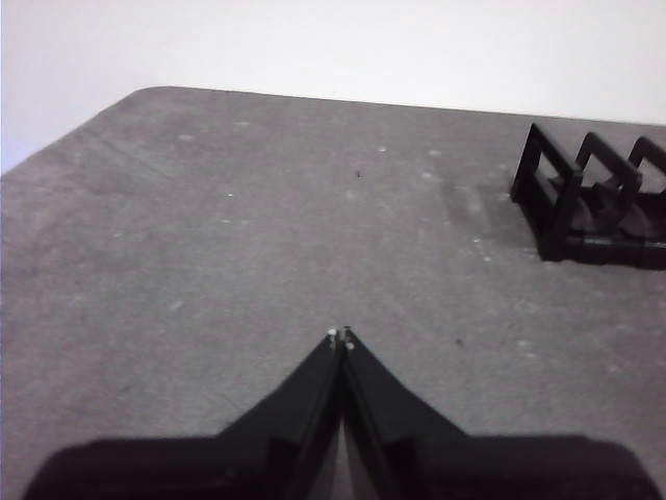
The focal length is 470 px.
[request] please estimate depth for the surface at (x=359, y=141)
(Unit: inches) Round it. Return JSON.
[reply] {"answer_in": 24}
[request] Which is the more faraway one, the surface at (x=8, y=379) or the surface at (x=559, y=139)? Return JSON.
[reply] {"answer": "surface at (x=559, y=139)"}
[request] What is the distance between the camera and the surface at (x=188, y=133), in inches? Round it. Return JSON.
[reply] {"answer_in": 23}
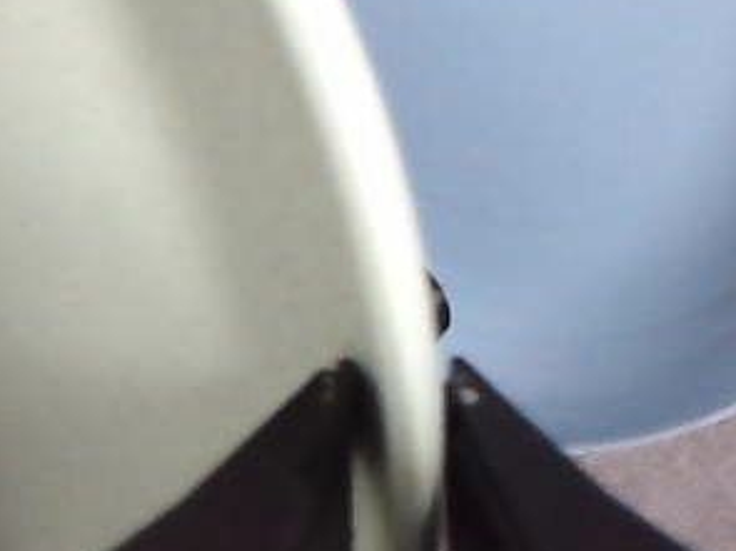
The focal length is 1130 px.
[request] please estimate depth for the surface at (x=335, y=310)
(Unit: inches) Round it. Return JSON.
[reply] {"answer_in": 5}
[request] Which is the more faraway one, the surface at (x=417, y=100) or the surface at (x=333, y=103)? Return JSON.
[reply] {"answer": "surface at (x=417, y=100)"}
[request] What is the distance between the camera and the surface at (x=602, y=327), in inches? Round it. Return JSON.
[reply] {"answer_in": 9}
